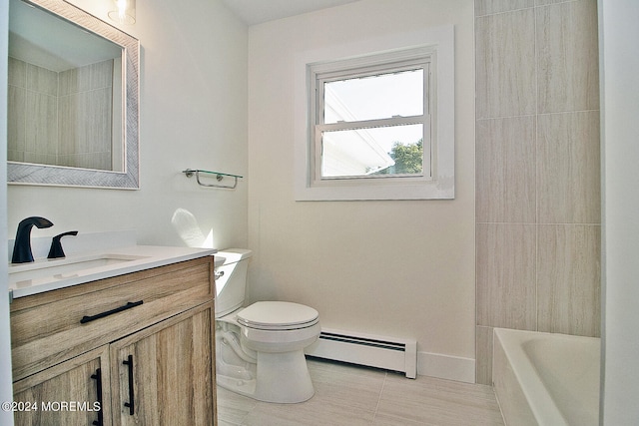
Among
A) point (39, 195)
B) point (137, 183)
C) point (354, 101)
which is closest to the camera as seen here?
point (39, 195)

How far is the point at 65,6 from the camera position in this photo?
1.30 m

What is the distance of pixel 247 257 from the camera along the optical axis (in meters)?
2.14

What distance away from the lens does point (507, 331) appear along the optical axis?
1.84m

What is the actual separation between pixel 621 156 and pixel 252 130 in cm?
240

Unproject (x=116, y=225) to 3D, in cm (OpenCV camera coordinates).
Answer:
(-94, 6, 150)

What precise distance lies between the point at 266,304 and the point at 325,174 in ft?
3.39

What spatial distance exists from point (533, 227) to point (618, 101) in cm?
175

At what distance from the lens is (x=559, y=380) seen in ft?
5.15

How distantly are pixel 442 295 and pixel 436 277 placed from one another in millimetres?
117

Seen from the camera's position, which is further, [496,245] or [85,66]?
[496,245]

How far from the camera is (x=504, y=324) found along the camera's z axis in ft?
6.26

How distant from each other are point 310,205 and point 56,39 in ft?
5.21

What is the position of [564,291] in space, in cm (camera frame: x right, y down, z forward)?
(137, 44, 180)

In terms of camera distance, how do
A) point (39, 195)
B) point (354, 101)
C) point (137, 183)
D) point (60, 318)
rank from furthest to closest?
point (354, 101), point (137, 183), point (39, 195), point (60, 318)

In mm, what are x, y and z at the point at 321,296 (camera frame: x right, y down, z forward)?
(18, 608, 2340)

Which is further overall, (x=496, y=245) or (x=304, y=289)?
(x=304, y=289)

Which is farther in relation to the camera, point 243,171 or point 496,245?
point 243,171

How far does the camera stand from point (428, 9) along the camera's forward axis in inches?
80.7

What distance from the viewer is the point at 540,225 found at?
1842 mm

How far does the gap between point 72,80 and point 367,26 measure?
1760mm

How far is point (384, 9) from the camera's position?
2156 millimetres

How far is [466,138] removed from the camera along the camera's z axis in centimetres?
199
